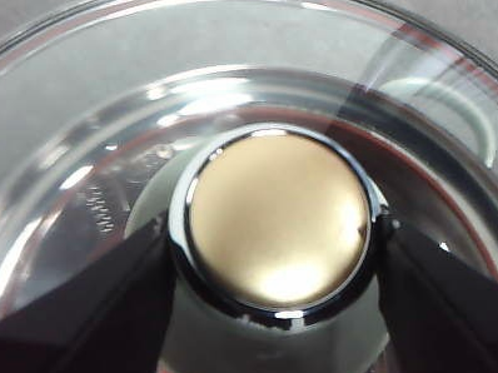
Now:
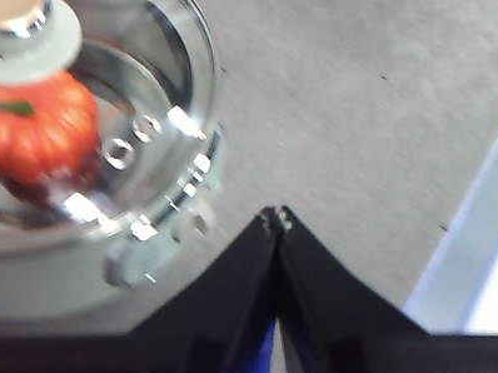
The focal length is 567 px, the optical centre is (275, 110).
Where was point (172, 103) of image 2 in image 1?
hidden
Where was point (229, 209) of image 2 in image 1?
out of view
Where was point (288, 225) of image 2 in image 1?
on the gripper
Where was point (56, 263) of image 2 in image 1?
out of view
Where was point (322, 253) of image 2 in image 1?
on the gripper
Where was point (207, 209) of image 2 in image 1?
out of view
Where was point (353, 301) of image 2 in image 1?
on the gripper
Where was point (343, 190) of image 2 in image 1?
out of view
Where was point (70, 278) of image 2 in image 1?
out of view
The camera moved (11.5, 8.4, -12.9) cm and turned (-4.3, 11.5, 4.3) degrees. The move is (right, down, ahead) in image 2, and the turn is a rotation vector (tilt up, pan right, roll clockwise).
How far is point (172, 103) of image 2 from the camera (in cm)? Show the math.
Same point in image 1: hidden, so can't triangulate
Depth by eye: about 45.5 cm
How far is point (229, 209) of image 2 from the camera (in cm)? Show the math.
Same point in image 1: out of view, so can't triangulate
Depth by eye: about 48.0 cm
